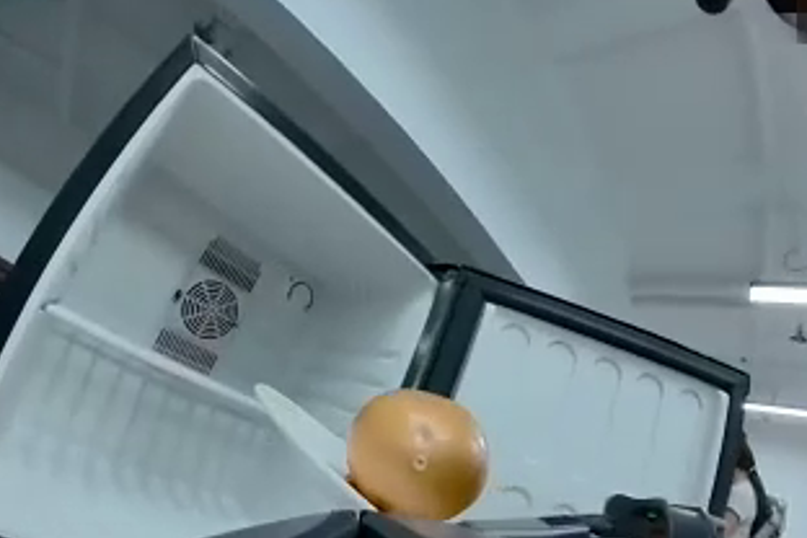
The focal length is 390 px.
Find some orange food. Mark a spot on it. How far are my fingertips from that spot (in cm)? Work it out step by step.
Where the fingertips would meet: pixel (380, 496), depth: about 11.0 cm
Orange food: pixel (417, 451), depth: about 19.9 cm
Ahead = object depth - fingertip depth = 19.9 - 11.0 = 8.9 cm
Right of the fingertips: about 2.6 cm
Down from the fingertips: about 1.8 cm
Total distance = sqrt(ahead^2 + right^2 + down^2) = sqrt(8.9^2 + 2.6^2 + 1.8^2) = 9.4 cm
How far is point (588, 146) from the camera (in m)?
2.819
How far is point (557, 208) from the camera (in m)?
2.647
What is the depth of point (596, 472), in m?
0.393
